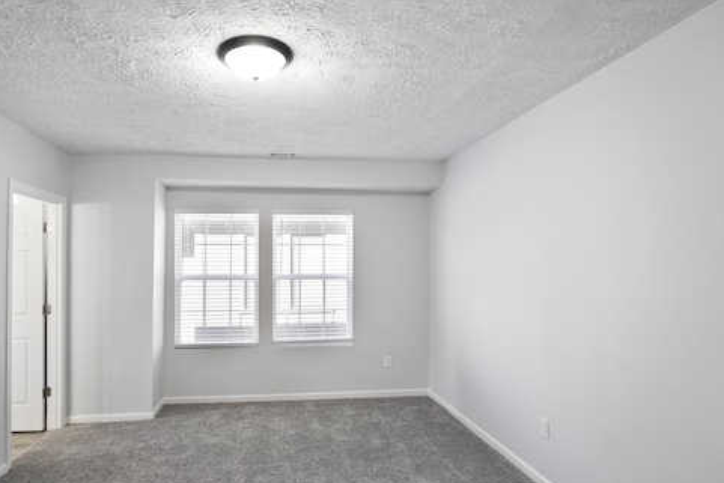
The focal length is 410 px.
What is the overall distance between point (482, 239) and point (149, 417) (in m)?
3.41

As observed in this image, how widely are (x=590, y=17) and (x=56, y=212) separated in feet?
13.1

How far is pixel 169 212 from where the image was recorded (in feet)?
13.5

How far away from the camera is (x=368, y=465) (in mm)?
2864

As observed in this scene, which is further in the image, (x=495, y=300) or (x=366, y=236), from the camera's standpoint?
(x=366, y=236)

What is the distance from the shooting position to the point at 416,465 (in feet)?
9.50

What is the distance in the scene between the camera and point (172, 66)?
210 cm

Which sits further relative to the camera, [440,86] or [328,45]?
[440,86]

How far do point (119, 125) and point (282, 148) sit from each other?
4.28 feet

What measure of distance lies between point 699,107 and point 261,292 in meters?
3.61

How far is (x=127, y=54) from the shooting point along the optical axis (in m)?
1.96

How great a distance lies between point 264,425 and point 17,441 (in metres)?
2.04

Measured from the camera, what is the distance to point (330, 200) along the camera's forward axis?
14.7 ft

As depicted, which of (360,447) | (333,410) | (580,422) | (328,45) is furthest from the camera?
(333,410)

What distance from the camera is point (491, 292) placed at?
342 centimetres

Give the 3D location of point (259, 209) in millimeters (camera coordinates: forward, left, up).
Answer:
(4310, 1117, 331)

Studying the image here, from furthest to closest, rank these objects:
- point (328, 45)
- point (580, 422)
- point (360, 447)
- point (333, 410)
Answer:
point (333, 410), point (360, 447), point (580, 422), point (328, 45)

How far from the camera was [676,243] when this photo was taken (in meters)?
1.94

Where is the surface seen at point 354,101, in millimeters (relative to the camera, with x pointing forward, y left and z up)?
(2674, 65, 883)

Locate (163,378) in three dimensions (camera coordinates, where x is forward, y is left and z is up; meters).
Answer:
(3.95, 2.08, -1.43)

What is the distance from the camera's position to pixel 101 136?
10.3ft

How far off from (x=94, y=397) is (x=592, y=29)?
444cm

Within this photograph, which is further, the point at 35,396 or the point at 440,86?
the point at 35,396
